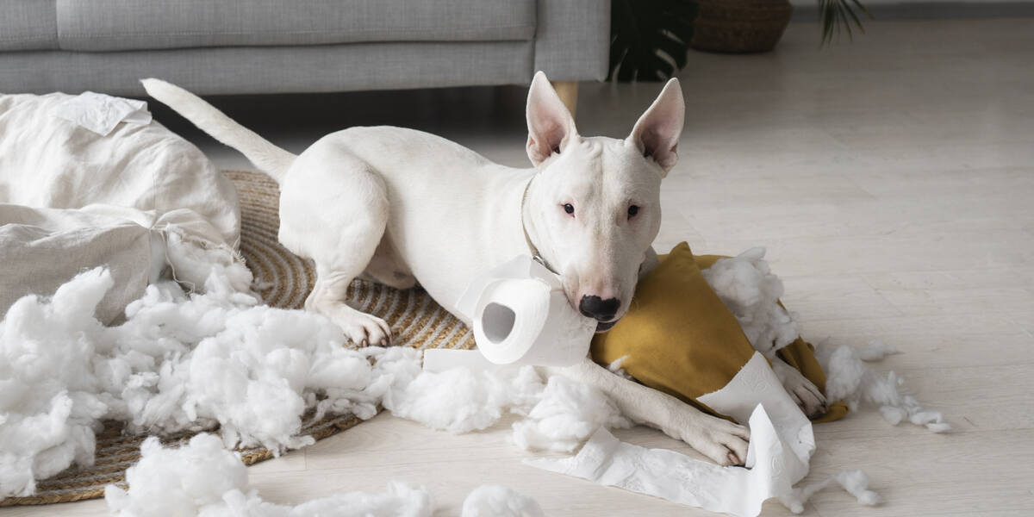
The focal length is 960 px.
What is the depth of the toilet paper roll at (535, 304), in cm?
147.4
